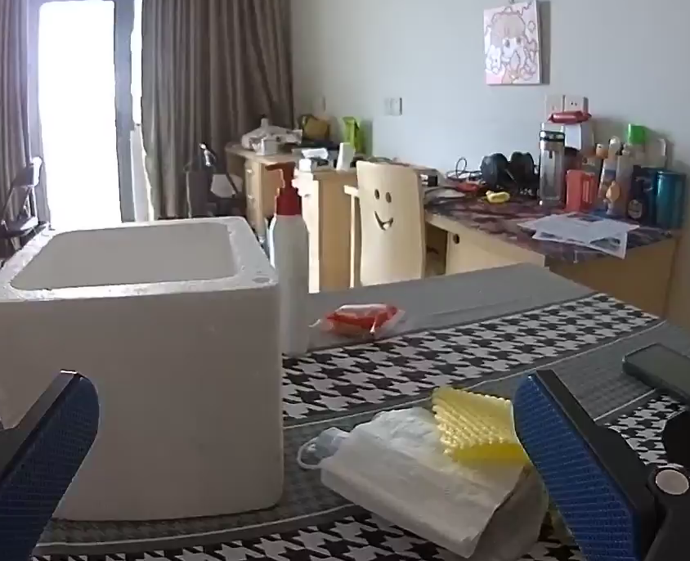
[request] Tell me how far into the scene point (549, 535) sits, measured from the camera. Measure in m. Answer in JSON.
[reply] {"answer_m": 0.28}
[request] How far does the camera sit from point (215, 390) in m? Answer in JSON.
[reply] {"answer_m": 0.26}
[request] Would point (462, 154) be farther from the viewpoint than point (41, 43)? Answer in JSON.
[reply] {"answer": false}
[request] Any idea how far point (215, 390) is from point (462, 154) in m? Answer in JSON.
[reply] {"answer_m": 1.87}
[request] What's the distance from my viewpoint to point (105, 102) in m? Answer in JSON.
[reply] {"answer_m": 3.34}
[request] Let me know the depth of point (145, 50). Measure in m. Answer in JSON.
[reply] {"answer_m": 3.23}
